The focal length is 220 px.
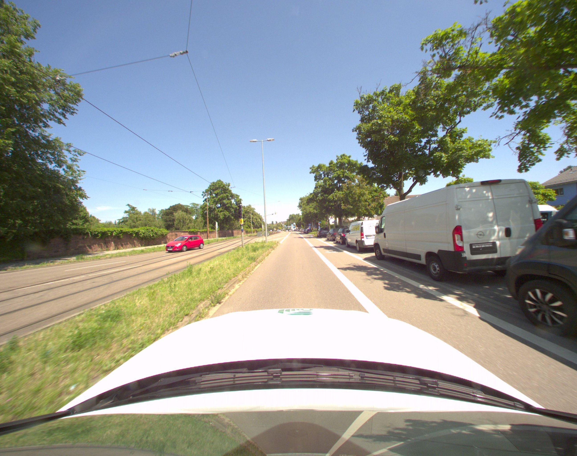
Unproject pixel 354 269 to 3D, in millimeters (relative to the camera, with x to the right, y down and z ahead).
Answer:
(2245, 1508, 7764)

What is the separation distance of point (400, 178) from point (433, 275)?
8.97m

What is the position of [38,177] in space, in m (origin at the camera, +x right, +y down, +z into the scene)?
(-19.36, -3.69, 16.45)

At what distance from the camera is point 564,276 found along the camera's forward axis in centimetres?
282

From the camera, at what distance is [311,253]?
521 inches

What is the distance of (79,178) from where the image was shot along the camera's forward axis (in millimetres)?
19445

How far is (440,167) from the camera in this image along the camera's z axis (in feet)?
38.4

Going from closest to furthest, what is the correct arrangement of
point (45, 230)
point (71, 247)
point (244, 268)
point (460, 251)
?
point (460, 251) → point (244, 268) → point (45, 230) → point (71, 247)

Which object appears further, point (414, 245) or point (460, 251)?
point (414, 245)

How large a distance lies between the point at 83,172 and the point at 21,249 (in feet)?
26.8

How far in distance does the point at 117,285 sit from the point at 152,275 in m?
1.57

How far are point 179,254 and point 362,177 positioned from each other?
48.9 feet

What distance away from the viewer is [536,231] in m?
3.16

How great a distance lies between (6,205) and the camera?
15359 mm

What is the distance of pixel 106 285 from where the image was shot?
280 inches

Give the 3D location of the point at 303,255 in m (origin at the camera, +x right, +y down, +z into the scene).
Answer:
(0.63, 1.59, 12.27)

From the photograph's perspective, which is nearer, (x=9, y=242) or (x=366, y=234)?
(x=366, y=234)

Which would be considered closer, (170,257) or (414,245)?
(414,245)

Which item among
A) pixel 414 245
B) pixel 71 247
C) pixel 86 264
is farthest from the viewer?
pixel 71 247

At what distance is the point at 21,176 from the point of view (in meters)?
14.5

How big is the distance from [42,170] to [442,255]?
87.3ft

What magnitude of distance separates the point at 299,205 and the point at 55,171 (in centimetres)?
6014

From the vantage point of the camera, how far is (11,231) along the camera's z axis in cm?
1448
